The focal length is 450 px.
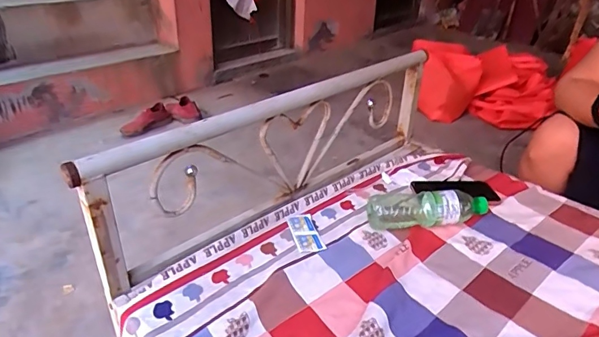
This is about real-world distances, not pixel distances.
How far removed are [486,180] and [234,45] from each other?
1.684m

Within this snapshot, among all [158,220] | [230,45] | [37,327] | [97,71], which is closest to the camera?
[37,327]

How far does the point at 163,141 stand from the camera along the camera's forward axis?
622mm

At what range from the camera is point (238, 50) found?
91.56 inches

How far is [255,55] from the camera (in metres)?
2.349

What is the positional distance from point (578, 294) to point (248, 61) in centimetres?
193.5

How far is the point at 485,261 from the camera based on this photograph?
0.729m

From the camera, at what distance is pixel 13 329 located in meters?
0.999

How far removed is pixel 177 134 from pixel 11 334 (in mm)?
713

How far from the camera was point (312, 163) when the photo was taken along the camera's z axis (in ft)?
2.880

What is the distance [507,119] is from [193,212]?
1.423 meters

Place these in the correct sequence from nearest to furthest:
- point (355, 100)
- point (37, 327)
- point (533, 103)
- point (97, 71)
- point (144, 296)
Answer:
point (144, 296)
point (355, 100)
point (37, 327)
point (97, 71)
point (533, 103)

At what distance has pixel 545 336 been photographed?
0.599 meters

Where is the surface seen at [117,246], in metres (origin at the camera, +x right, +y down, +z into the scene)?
(-0.249, 0.107, 0.610)

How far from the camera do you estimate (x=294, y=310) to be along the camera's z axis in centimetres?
63.6

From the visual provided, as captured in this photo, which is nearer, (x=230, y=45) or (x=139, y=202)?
(x=139, y=202)

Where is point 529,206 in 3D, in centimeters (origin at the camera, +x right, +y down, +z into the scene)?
(44.4, 7.3, 85.9)

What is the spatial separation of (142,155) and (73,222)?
820 mm

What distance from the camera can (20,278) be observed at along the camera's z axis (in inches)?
42.70

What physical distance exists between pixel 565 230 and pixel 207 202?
3.325 feet

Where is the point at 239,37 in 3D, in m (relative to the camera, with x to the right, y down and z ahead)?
(-0.317, -0.696, 2.371)

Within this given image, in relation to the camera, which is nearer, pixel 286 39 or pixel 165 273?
pixel 165 273

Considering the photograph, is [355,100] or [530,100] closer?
[355,100]
